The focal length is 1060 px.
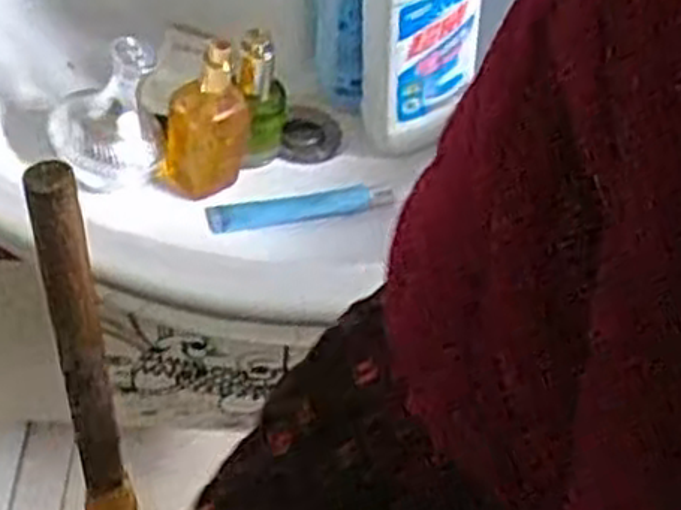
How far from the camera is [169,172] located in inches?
29.07

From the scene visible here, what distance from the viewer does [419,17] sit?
69.8cm

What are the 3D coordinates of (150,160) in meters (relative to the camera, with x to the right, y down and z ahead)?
(-0.130, -0.065, 0.719)

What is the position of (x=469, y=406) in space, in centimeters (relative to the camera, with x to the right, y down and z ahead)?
(4.4, 5.2, 36.8)

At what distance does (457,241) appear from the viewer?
0.345 metres

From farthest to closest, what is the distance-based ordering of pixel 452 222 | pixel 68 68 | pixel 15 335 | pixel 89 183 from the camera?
pixel 15 335
pixel 68 68
pixel 89 183
pixel 452 222

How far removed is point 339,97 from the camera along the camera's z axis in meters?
0.813

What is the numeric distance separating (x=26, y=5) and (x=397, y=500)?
52.8cm

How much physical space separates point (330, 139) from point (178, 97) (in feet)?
0.449

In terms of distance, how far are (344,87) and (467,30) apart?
112 millimetres

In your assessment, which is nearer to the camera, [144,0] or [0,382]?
[144,0]

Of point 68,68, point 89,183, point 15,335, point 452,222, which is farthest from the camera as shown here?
point 15,335

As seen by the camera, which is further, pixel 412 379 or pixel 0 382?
pixel 0 382

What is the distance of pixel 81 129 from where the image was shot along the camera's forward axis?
68.5 cm

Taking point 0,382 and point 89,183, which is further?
point 0,382

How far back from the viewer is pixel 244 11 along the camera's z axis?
84.3 cm

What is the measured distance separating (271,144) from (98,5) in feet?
0.571

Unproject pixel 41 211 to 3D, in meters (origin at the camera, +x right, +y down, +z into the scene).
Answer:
(-0.146, -0.021, 0.507)

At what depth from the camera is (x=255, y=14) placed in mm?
845

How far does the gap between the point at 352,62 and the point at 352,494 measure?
0.448 m

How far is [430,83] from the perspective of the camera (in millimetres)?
753

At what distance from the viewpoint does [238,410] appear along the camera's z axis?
0.948 metres

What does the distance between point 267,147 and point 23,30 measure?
0.201 meters
